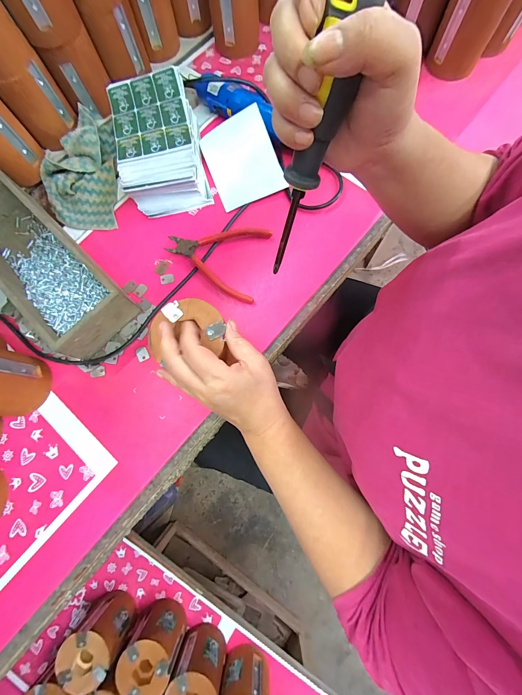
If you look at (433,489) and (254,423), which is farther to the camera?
(254,423)

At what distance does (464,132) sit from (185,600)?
94.6 cm

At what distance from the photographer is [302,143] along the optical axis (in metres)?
0.175

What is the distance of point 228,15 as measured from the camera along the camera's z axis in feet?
1.499

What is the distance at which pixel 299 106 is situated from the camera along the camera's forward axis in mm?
160

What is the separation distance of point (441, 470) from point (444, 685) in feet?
0.372

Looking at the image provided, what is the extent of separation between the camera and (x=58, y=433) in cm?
36.7

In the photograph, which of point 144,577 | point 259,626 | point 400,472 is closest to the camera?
point 400,472

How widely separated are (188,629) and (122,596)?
0.134 meters

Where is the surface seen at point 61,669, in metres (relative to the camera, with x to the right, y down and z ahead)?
(-0.298, 0.481, 0.423)

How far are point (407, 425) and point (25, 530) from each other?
1.455 feet

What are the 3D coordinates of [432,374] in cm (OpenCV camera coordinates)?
(11.4, 1.8, 18.7)

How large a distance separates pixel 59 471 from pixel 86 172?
442 millimetres

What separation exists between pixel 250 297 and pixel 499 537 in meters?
0.328

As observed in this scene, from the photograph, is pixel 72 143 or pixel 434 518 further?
pixel 72 143

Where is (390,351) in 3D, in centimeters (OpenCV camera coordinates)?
(10.4, 0.3, 22.6)

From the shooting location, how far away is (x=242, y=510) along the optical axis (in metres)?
0.961

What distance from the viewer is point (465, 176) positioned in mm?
233

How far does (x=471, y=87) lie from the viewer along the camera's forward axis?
0.470 meters

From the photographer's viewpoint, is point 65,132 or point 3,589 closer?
point 3,589

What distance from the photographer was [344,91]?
6.16 inches

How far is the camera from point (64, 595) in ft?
1.086

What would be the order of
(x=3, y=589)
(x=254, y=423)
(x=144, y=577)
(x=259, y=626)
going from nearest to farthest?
(x=254, y=423), (x=3, y=589), (x=144, y=577), (x=259, y=626)
